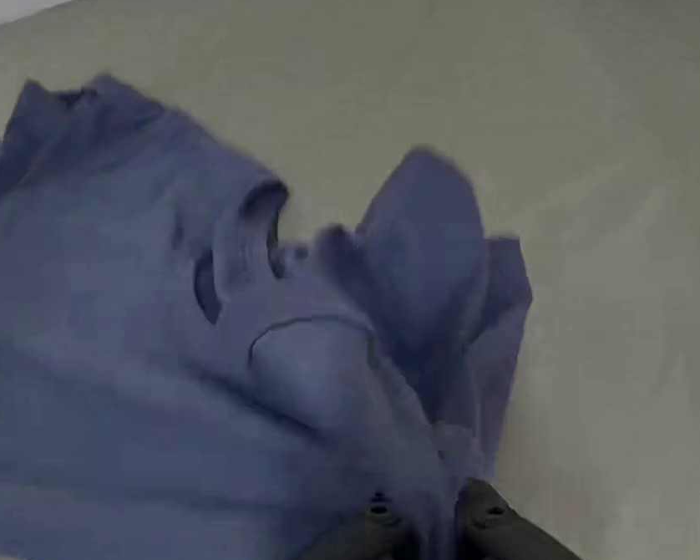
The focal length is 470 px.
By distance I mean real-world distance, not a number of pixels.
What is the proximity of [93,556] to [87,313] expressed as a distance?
0.120 metres

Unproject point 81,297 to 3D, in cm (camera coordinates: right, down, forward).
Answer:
(-14.7, 1.0, 23.6)

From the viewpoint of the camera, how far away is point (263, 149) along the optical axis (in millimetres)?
333

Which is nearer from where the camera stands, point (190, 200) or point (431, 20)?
point (190, 200)

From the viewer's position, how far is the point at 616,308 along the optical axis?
22.0cm

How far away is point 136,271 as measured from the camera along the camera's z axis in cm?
24.2

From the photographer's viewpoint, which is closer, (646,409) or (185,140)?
(646,409)

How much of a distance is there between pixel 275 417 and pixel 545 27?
1.658 feet

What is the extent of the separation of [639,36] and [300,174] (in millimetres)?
440

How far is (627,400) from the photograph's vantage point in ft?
0.615

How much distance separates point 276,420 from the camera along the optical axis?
0.171m

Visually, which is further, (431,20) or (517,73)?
(431,20)

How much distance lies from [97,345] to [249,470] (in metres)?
0.104

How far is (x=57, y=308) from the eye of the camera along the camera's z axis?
0.233 metres

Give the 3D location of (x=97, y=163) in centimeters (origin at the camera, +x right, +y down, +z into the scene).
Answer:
(-18.7, -8.2, 31.5)

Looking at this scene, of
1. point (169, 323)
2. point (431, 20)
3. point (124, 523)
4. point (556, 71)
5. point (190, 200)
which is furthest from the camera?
point (431, 20)

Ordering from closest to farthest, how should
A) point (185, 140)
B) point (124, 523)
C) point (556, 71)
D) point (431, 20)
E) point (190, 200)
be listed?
point (124, 523)
point (190, 200)
point (185, 140)
point (556, 71)
point (431, 20)

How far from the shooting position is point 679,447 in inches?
6.62

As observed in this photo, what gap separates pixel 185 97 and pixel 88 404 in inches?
11.91

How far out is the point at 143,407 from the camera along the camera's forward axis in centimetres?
18.9

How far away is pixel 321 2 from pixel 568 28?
0.320 metres

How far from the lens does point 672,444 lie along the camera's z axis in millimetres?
170

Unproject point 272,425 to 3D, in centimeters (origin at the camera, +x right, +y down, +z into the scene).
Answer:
(-3.0, 5.3, 17.1)
